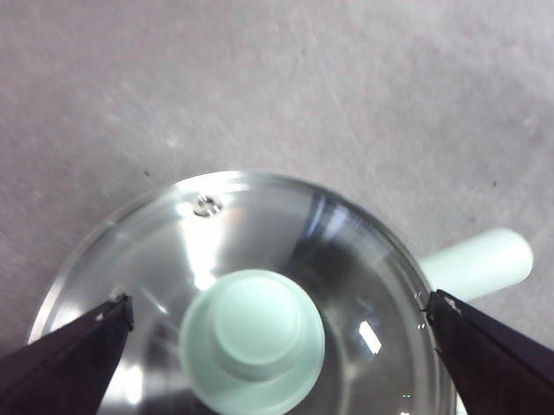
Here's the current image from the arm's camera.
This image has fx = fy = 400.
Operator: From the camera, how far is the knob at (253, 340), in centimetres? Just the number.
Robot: 11.6
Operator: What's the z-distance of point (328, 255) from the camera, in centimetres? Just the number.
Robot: 18.9
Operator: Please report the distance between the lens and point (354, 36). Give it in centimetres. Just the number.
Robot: 47.1
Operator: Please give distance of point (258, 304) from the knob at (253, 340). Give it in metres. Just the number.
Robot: 0.010
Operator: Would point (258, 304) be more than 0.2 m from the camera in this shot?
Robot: No
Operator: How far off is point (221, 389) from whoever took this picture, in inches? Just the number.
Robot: 5.0
